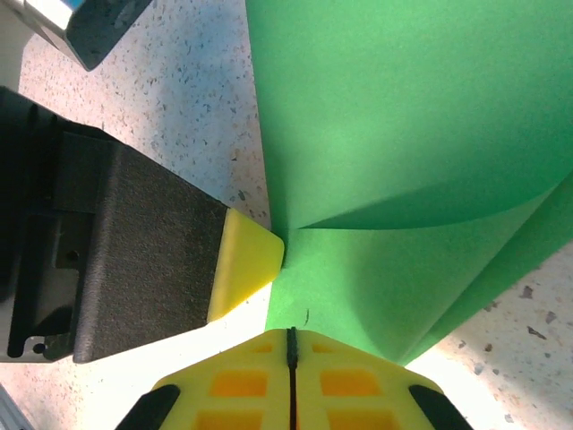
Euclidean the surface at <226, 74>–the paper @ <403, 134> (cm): 8.4
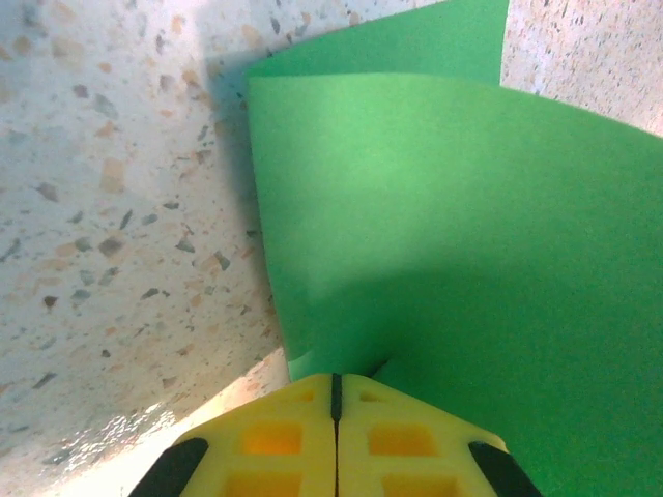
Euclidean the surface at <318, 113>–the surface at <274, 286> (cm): 3.8
